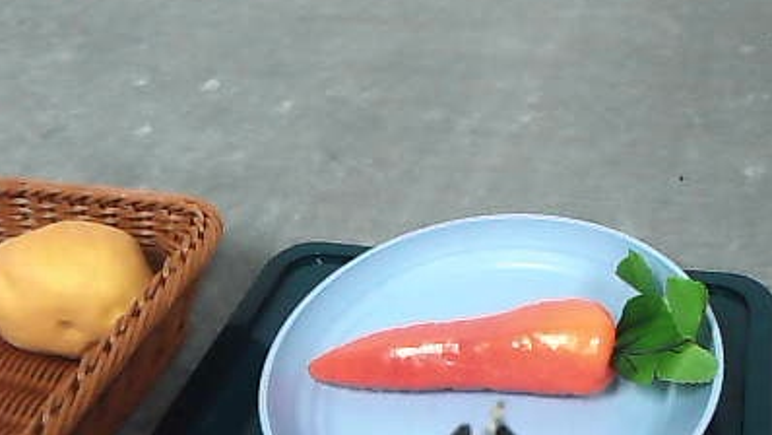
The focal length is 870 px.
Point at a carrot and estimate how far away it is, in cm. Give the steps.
Location: (546, 348)
Endpoints: (334, 347), (611, 347)
Size in the image = 611 - 334 = 277 px
True size: about 12.5 cm
Depth = focal length * true size / size in the image = 870 * 12.5 / 277 = 39.3 cm
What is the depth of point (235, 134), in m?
0.613
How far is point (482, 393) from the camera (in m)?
0.391
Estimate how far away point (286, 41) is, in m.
0.718
